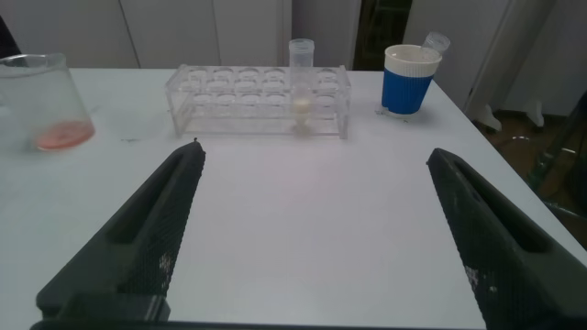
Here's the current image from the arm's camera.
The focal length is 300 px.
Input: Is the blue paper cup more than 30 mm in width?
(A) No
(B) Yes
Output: B
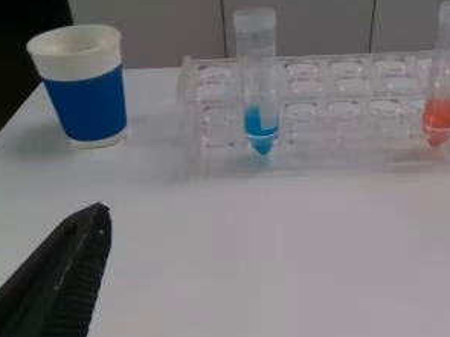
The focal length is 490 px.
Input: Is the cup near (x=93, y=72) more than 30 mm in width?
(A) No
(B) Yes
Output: B
